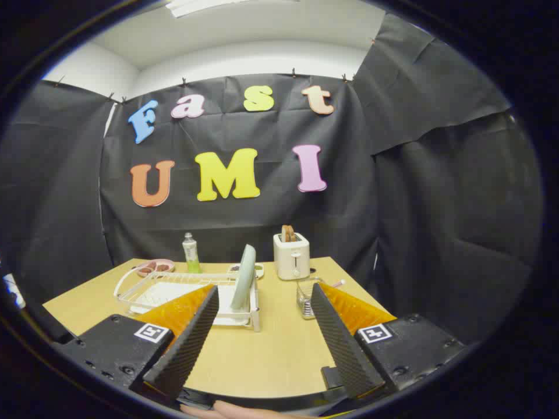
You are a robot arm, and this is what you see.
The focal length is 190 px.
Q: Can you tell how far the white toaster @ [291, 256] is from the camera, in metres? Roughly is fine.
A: Approximately 0.67 m
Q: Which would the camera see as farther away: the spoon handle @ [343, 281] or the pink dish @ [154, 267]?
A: The pink dish
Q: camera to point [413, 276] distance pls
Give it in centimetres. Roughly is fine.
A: Approximately 66 cm
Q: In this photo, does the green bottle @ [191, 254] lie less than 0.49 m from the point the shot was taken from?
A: No
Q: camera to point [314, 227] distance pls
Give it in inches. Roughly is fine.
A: Approximately 41 in
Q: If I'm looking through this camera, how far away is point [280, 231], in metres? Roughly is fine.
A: Approximately 1.02 m
